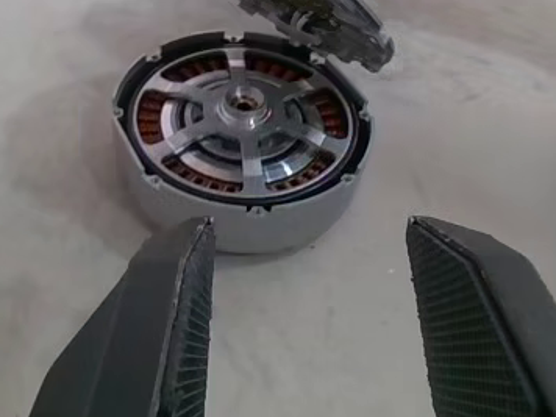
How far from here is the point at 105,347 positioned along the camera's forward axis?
0.224ft

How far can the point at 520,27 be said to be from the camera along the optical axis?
31.2cm

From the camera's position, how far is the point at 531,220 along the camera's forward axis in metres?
0.225

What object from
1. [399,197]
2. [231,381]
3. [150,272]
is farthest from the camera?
[399,197]

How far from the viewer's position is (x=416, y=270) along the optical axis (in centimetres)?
10.7

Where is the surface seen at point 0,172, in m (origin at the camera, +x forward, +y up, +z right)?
(0.203, 0.012, -0.094)

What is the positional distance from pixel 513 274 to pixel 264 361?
0.108 m

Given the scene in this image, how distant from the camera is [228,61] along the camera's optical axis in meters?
0.223

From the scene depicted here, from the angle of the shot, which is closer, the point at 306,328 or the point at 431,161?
the point at 306,328

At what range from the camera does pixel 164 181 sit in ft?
0.617

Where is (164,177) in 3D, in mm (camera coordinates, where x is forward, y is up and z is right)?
(189, 10, -35)

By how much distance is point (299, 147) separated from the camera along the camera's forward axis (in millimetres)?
203

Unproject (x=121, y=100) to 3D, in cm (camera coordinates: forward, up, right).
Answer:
(20.7, 3.7, -5.4)

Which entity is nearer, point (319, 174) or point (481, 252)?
point (481, 252)

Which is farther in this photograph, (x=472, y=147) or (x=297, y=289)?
(x=472, y=147)

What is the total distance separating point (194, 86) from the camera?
0.700 feet

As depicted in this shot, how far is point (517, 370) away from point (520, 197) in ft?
0.593

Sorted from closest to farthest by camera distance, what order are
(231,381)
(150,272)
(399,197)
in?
(150,272), (231,381), (399,197)

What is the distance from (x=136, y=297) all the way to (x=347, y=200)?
0.140 m

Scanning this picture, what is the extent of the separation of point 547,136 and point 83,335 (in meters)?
0.235

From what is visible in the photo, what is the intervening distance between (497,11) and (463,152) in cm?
11.9

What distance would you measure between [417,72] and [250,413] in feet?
0.568

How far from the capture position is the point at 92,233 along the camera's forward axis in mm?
194
